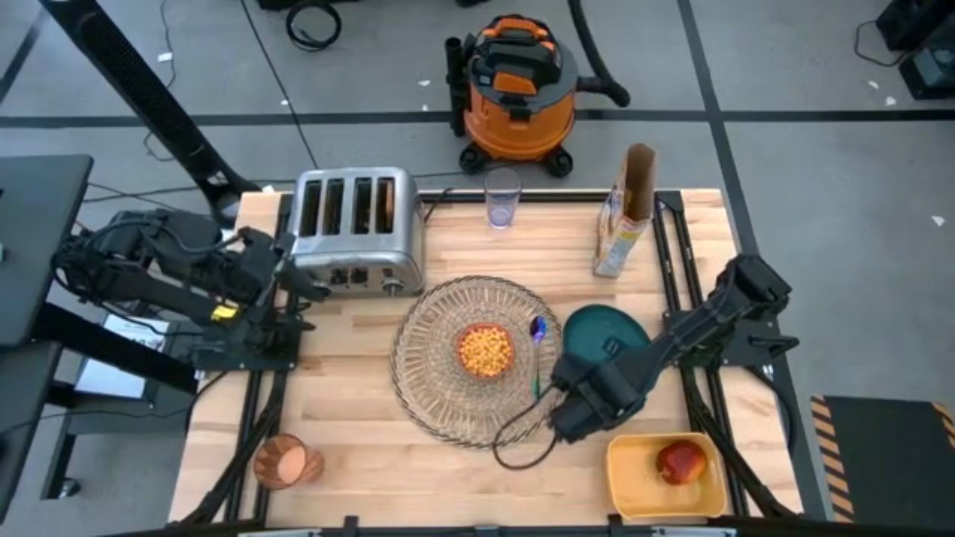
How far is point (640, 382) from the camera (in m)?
0.63
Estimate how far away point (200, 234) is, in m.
0.55
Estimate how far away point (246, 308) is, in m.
0.62
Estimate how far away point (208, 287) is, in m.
0.61
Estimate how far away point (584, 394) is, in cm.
68.1
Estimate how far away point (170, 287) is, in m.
0.82
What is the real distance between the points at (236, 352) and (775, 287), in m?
0.72
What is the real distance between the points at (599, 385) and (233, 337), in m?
0.47
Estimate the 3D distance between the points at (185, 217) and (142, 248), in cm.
7.9
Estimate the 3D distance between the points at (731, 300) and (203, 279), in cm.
68.3
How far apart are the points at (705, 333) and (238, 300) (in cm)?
61.5
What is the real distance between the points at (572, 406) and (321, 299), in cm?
39.6
